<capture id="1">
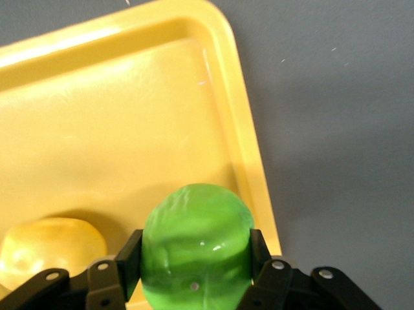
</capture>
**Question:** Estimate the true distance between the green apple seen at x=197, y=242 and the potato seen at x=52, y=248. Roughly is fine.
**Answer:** 150mm

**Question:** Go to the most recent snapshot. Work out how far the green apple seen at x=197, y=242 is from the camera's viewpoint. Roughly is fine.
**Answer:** 126mm

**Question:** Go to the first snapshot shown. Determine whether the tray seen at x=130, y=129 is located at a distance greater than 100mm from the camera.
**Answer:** Yes

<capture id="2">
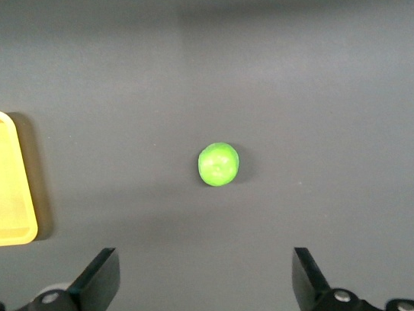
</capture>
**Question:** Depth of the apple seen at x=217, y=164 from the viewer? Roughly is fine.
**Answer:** 496mm

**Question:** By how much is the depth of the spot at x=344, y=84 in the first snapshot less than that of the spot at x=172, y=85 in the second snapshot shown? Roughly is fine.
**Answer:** 333mm

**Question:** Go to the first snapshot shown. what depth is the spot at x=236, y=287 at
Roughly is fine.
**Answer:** 129mm

